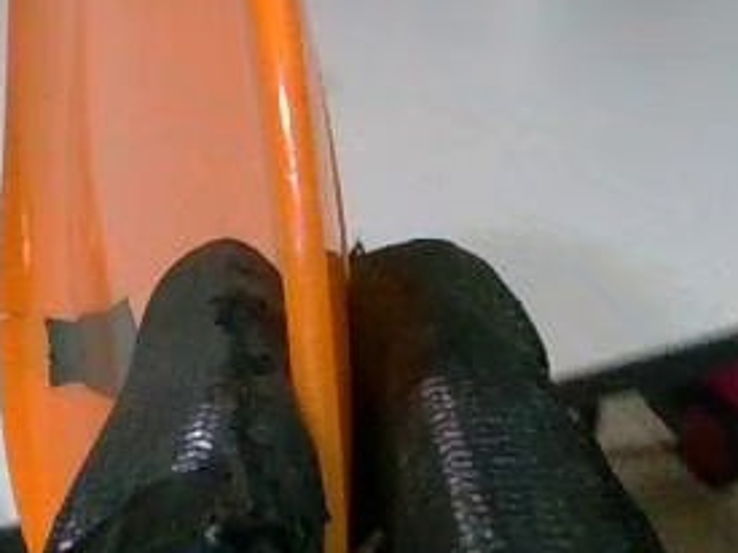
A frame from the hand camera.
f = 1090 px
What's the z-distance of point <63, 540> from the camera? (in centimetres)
Point <63, 540> sits about 6.6 centimetres away.
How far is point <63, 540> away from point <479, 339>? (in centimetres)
approx 3.0 centimetres
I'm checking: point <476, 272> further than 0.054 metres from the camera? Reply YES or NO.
YES.
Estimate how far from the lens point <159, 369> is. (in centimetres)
7.3 centimetres or so.
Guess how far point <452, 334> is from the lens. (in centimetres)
7.6 centimetres.
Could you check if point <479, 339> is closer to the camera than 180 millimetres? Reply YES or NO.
YES.
